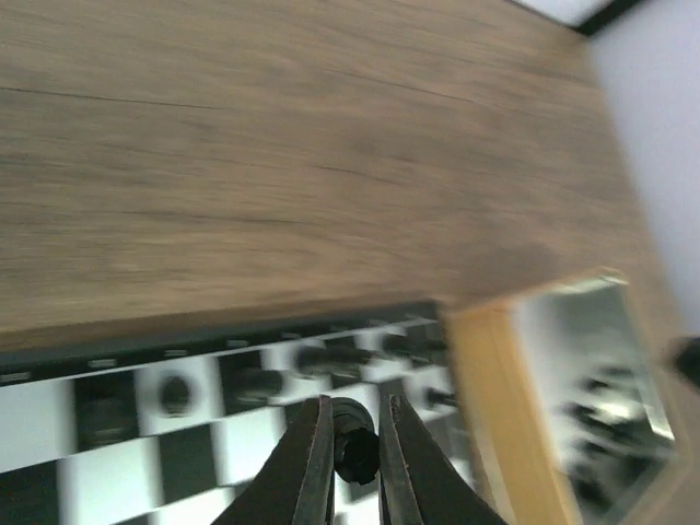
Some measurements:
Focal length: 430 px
The depth of the surface at 669,375 is 52.0 cm.
Of the surface at 646,483 and the surface at 535,428, the one in front from the camera's view is the surface at 535,428.
A string stretched from the surface at 535,428 to the surface at 669,375 would measure 35.3 cm.
In this image, the depth of the surface at 412,387 is roughly 28.4 cm.
